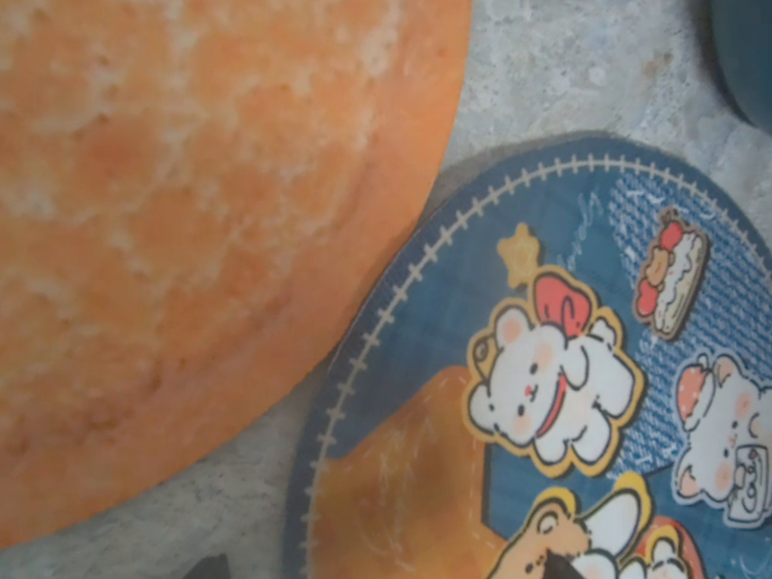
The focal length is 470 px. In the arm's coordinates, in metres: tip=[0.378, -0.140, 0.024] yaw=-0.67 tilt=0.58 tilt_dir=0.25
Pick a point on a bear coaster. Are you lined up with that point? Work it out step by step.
Bear coaster: at (565, 399)
Spot straight below the gripper: (377, 538)
Offset right in the picture ≈ 0.052 m
Offset up in the picture ≈ 0.025 m
Picture right, in the arm's axes = (cos(yaw), sin(yaw)) = (cos(-0.67), sin(-0.67)) = (0.784, -0.621)
Picture up, in the arm's axes = (-sin(yaw), cos(yaw)) = (0.621, 0.784)
Move = offset right * picture right + offset up * picture up = 0.052 * (0.784, -0.621) + 0.025 * (0.621, 0.784) = (0.056, -0.013) m
New position = tip + move = (0.378, -0.140) + (0.056, -0.013) = (0.434, -0.153) m
Distance to move = sqrt(0.056^2 + (-0.013)^2) = 0.057 m
Lined up (within 0.02 m)? 0.057 >= 0.02, so no
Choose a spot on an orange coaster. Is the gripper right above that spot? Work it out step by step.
Orange coaster: at (97, 101)
Spot straight below the gripper: (377, 538)
Offset right in the picture ≈ -0.050 m
Offset up in the picture ≈ 0.081 m
Picture right, in the arm's axes = (cos(yaw), sin(yaw)) = (cos(-0.67), sin(-0.67)) = (0.784, -0.621)
Picture up, in the arm's axes = (-sin(yaw), cos(yaw)) = (0.621, 0.784)
Move = offset right * picture right + offset up * picture up = -0.050 * (0.784, -0.621) + 0.081 * (0.621, 0.784) = (0.011, 0.095) m
New position = tip + move = (0.378, -0.140) + (0.011, 0.095) = (0.389, -0.045) m
Distance to move = sqrt(0.011^2 + 0.095^2) = 0.096 m
Lined up (within 0.02 m)? 0.096 >= 0.02, so no
